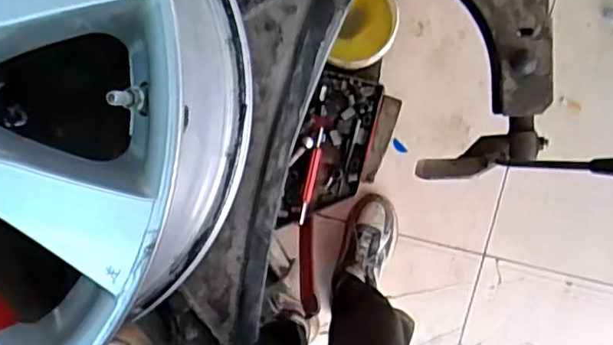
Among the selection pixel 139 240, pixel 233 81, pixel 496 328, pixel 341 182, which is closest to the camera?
pixel 139 240

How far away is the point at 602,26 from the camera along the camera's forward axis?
45.89 inches

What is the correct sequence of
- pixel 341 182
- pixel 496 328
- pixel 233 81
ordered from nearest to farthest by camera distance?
pixel 233 81
pixel 341 182
pixel 496 328

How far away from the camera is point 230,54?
0.49 meters

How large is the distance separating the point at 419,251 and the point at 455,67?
38.7cm

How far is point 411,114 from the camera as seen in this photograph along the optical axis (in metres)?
1.26

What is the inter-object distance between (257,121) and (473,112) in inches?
30.32

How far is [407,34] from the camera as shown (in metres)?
1.24

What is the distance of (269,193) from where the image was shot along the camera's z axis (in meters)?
0.55

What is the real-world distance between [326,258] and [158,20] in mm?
1016

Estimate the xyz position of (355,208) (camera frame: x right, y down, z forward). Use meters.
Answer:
(0.104, 0.075, 1.262)

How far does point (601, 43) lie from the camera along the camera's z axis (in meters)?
1.17

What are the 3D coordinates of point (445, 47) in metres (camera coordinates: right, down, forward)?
(0.277, -0.250, 1.202)

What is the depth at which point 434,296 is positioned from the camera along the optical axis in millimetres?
1290

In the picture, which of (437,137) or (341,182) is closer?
(341,182)

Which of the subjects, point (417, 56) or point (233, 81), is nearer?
point (233, 81)

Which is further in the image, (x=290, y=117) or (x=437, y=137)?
(x=437, y=137)

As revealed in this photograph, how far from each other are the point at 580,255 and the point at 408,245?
0.36 meters

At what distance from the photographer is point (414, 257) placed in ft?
4.16

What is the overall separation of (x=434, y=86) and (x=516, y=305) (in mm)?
504

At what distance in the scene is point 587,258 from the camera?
1257 millimetres

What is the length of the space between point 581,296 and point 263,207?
0.97 m

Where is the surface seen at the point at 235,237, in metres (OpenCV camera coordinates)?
(-0.066, 0.060, 0.560)
